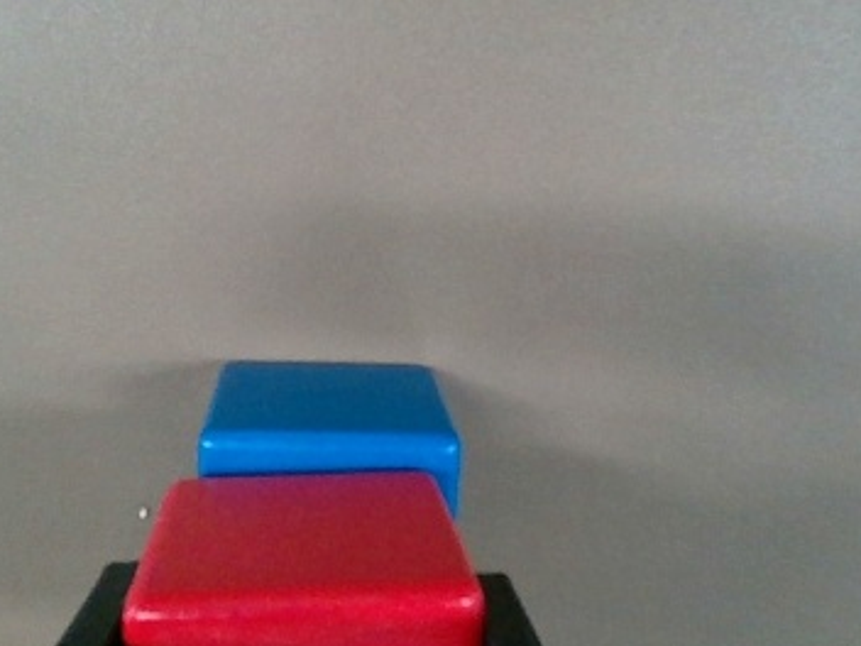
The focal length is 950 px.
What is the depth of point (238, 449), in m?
0.173
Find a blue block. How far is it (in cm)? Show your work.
Location: (284, 417)
Opposite edges: (211, 406), (461, 442)
Size in the image = sqrt((461 - 211)^2 + (442 - 406)^2) = 253 px
Real size: about 5.0 cm
Distance from the camera = focal length * real size / size in the image = 950 * 5.0 / 253 = 18.8 cm
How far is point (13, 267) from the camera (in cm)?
21.2
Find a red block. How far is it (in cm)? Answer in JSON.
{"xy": [306, 608], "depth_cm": 13.3}
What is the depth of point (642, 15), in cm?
20.9
